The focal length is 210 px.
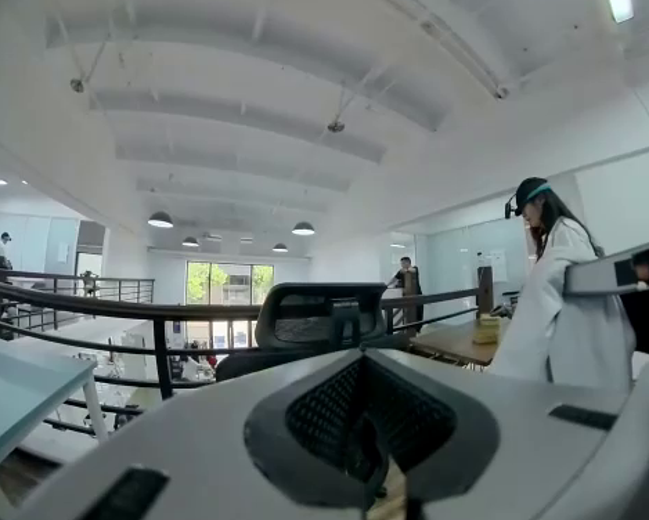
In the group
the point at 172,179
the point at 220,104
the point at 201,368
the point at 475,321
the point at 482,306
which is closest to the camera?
the point at 475,321

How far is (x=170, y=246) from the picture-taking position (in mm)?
6144

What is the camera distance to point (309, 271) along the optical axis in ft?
23.723

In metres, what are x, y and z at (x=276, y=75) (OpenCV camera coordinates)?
(-0.757, -2.474, 2.242)

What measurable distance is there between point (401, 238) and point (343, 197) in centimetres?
198.4

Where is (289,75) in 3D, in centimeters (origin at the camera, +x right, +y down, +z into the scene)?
(-56.2, -246.3, 223.4)

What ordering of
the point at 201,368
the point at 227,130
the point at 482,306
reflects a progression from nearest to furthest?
1. the point at 482,306
2. the point at 227,130
3. the point at 201,368

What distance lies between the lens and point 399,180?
12.043ft

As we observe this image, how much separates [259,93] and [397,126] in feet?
7.614

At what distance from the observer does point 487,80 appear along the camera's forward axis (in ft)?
4.899

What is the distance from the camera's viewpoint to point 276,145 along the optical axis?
381.8 centimetres

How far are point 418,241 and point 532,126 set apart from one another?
3957 mm

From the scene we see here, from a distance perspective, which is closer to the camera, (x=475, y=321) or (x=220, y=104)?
(x=475, y=321)

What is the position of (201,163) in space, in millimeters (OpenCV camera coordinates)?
(-2713, -2002, 4013)

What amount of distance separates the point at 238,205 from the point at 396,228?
4578 millimetres

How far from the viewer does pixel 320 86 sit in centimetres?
240.4

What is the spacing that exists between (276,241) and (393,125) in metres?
5.021

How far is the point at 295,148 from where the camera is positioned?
390.1cm

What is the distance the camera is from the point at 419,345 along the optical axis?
1.250 meters

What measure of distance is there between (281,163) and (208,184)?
206.5 centimetres

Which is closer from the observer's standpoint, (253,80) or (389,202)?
(253,80)

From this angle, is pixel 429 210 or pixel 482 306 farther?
pixel 429 210

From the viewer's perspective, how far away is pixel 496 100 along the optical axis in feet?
5.631
